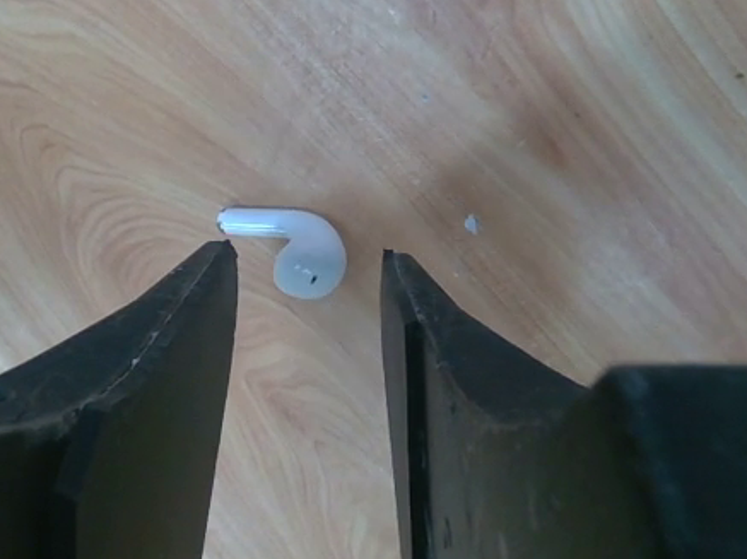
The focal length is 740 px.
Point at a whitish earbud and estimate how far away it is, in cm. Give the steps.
Pixel: (289, 248)
Edge pixels: (259, 209), (335, 288)
Span in the image = sqrt((335 - 259)^2 + (288 - 209)^2) = 110 px
Real span ≈ 2.5 cm
Distance from the camera = focal length * real span / span in the image = 740 * 2.5 / 110 = 16.8 cm
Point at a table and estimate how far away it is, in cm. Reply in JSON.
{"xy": [677, 24], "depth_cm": 14.1}
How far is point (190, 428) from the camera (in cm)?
10.9
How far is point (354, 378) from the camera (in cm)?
17.2
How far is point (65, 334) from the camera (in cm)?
19.1
